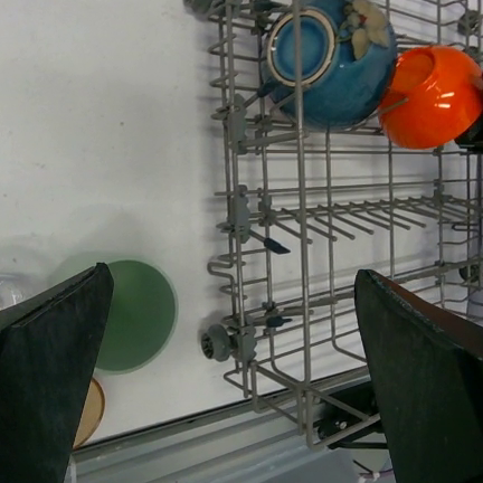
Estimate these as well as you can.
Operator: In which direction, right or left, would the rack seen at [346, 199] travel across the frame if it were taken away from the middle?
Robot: Right.
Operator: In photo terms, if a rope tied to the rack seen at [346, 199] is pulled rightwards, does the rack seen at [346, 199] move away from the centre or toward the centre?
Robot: Away from the centre.
